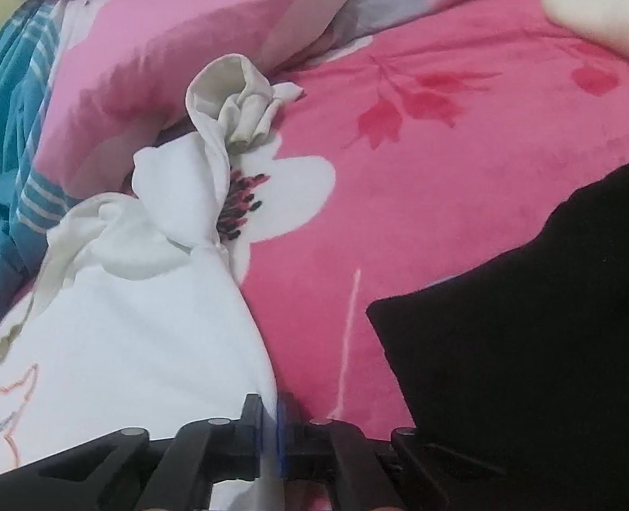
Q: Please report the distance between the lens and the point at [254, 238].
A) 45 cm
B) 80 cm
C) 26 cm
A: C
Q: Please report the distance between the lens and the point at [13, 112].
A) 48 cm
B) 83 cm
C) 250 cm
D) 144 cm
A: A
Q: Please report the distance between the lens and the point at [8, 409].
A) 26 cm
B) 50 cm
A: A
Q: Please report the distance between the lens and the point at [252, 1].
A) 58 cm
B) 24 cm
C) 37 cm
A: C
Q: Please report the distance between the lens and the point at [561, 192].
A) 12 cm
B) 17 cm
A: B
